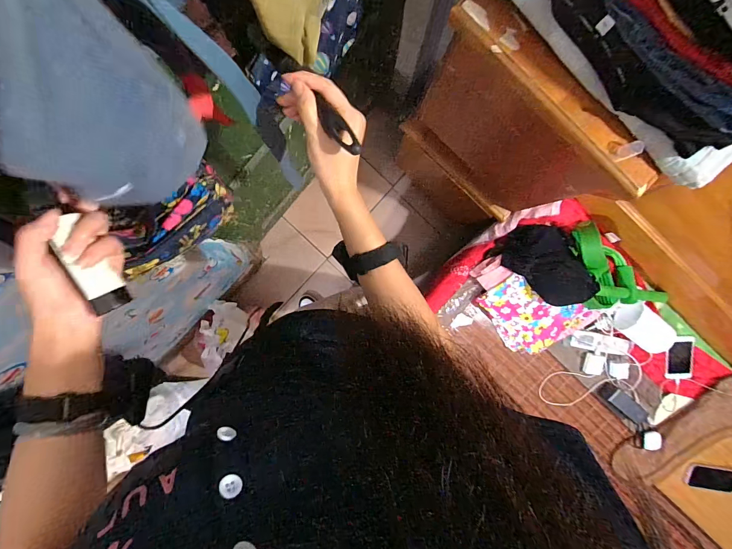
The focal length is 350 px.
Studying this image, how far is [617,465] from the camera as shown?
101.8cm

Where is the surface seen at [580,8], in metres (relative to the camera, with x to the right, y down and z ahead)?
(0.274, -0.340, 0.451)

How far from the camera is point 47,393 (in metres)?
0.342

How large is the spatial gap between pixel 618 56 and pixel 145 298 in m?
0.985

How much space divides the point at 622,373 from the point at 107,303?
3.860ft

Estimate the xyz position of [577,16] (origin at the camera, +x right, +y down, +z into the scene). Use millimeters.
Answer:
(276, -336, 458)

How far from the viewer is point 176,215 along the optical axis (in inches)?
18.12

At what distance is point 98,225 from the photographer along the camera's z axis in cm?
34.4

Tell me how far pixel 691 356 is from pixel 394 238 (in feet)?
3.187

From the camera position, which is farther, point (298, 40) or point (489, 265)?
point (489, 265)

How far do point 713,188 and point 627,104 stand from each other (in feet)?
1.679

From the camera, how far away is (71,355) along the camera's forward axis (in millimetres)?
352

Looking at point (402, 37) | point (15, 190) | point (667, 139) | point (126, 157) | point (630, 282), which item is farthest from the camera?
point (402, 37)

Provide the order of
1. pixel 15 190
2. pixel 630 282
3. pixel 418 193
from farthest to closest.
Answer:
pixel 418 193 > pixel 630 282 > pixel 15 190

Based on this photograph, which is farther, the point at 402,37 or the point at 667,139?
the point at 402,37

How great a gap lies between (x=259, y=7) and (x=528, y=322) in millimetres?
914

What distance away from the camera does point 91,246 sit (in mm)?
338

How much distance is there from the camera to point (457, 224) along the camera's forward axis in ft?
4.056

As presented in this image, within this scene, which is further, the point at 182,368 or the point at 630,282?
the point at 182,368

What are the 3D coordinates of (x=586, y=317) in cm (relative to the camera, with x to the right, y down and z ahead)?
(59.7, 11.5, 95.2)

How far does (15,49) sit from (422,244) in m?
1.253

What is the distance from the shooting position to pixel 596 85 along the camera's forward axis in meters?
0.497

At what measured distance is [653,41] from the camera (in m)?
0.433
